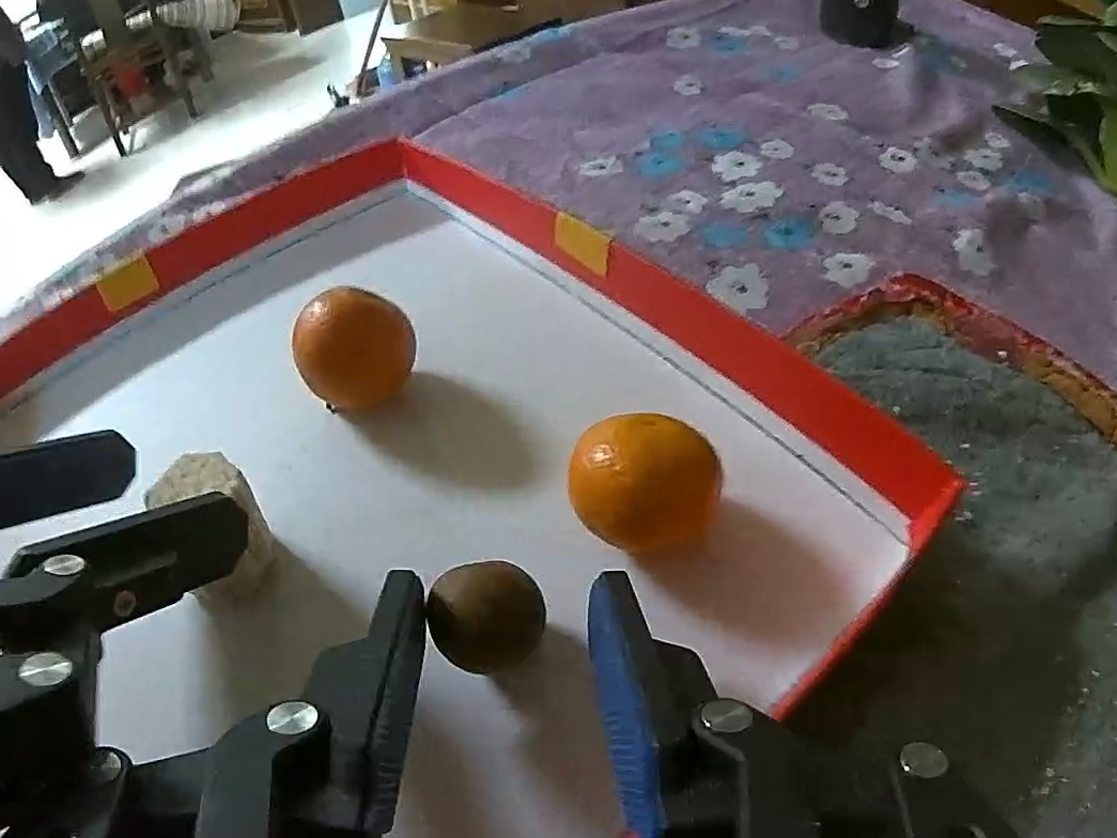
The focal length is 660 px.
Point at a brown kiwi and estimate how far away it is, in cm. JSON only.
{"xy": [487, 616], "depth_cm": 11.9}
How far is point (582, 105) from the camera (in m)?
0.320
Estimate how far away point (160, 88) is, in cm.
277.4
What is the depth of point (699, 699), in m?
0.084
